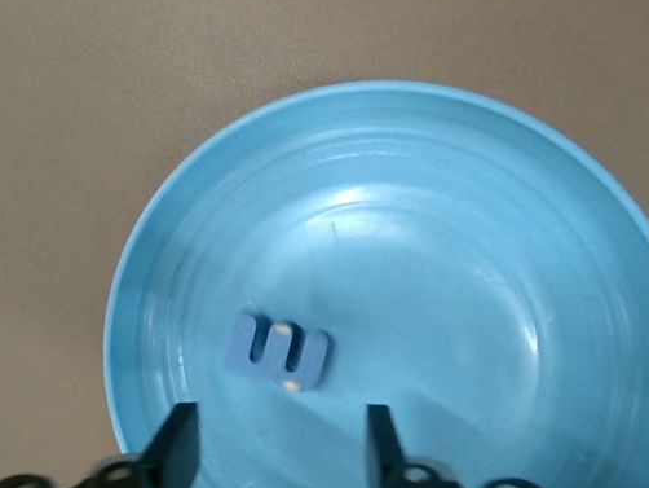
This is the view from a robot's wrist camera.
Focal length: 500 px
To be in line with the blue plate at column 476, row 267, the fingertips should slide 7 cm right.
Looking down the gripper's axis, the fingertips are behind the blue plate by 2 cm.
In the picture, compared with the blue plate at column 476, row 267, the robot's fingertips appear lower.
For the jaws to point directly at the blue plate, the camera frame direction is up.
